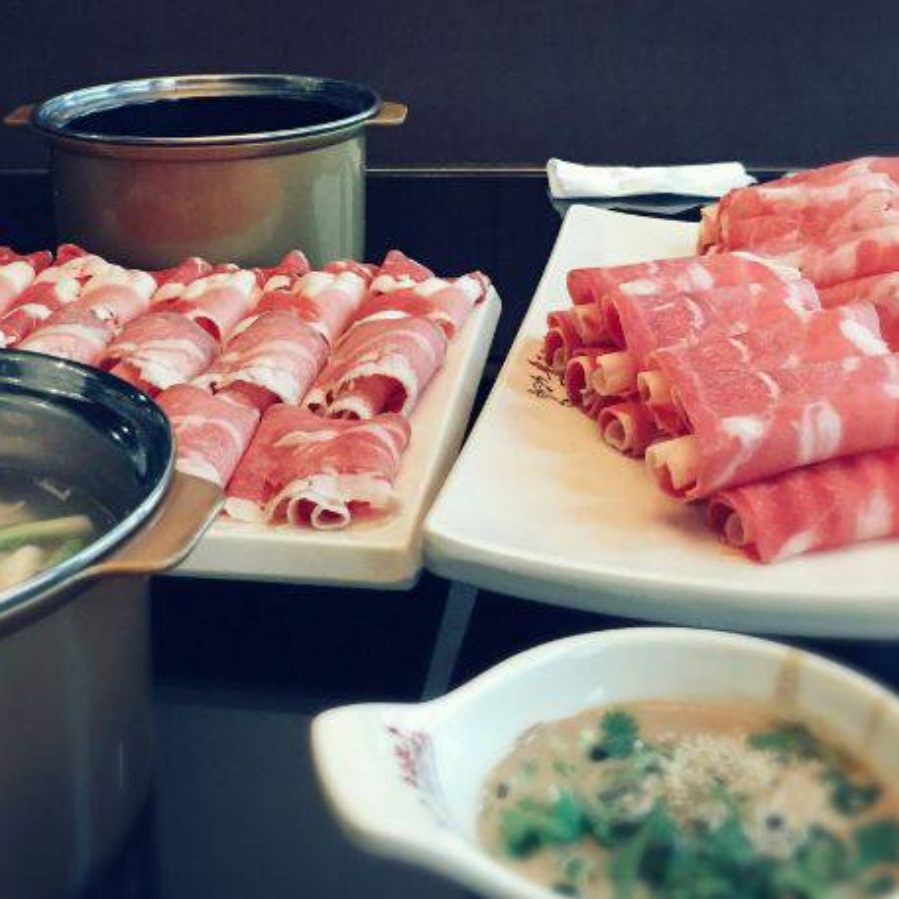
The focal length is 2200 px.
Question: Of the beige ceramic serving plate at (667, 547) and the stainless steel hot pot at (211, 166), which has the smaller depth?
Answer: The beige ceramic serving plate

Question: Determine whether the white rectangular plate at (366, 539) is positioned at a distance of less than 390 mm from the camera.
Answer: No

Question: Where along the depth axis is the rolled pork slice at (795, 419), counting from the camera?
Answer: 77.2 cm

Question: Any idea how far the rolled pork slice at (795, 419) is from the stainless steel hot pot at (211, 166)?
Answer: 31.9 cm

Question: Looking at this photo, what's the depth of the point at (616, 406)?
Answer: 86.4 cm

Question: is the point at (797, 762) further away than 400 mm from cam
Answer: Yes

